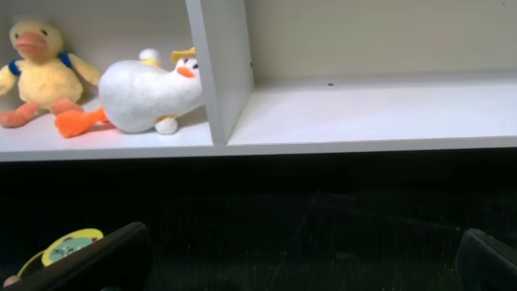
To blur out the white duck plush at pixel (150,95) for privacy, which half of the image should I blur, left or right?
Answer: left
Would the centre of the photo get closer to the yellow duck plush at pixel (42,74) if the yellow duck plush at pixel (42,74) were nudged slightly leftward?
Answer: no
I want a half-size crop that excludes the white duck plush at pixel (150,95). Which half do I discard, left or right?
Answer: left
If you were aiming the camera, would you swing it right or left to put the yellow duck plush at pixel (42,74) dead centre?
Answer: left
